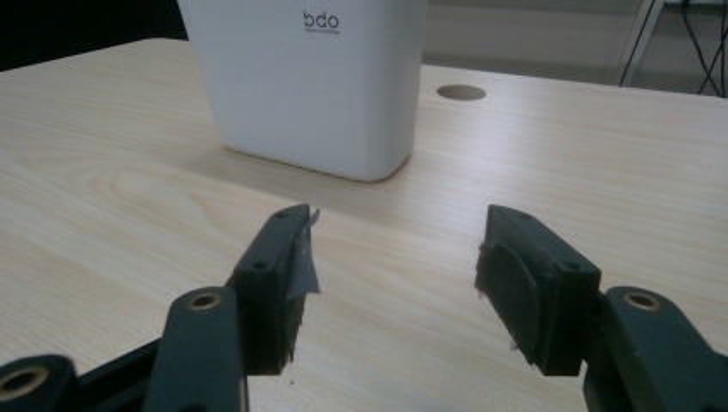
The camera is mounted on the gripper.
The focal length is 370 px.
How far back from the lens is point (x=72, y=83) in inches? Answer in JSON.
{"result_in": 16.7}

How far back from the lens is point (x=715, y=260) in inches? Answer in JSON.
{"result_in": 7.1}

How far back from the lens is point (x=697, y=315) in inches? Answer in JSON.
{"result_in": 6.1}

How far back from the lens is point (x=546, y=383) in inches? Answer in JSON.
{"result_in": 5.2}

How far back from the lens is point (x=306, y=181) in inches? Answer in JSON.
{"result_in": 9.7}

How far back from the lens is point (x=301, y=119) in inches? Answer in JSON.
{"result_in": 9.2}

